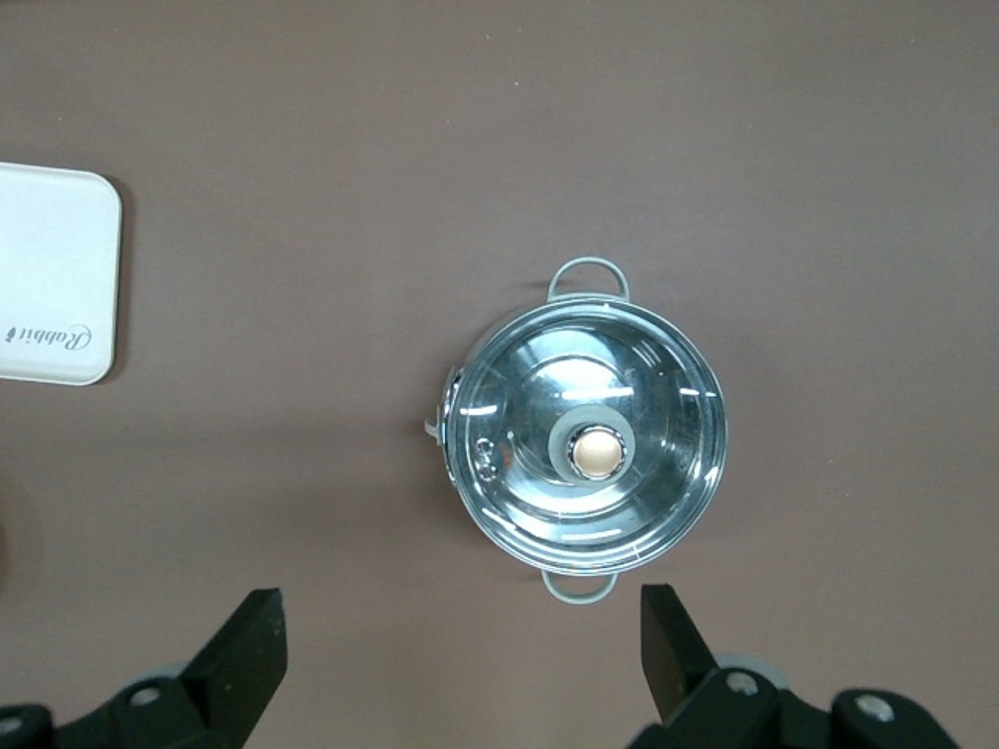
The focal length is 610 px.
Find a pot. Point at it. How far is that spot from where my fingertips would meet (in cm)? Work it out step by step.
Where the fingertips would meet: at (463, 596), depth ≈ 16.4 cm
Pot: at (581, 433), depth ≈ 47.2 cm
Forward = object depth − fingertip depth = 47.2 − 16.4 = 30.8 cm
Right of the fingertips ≈ 7.2 cm
Down from the fingertips ≈ -1.6 cm
Distance = √(forward² + right² + down²) = √(30.8² + 7.2² + (-1.6)²) = 31.7 cm
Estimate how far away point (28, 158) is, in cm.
61.3
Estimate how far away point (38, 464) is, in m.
0.640
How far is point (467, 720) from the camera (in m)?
0.674
